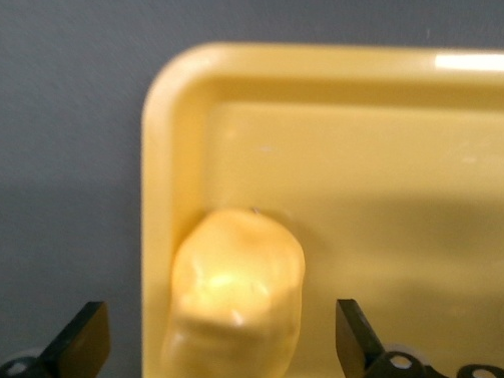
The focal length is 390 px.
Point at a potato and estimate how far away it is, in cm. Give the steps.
Location: (234, 320)
Endpoints: (169, 302), (301, 316)
Apparent span = √((301 - 169)² + (316 - 302)²) = 133 px
Physical span ≈ 6.0 cm
Distance from the camera = focal length · physical span / apparent span = 390 · 6.0 / 133 = 17.6 cm
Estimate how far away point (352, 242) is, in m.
0.210
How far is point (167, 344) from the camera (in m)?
0.170
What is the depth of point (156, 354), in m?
0.195
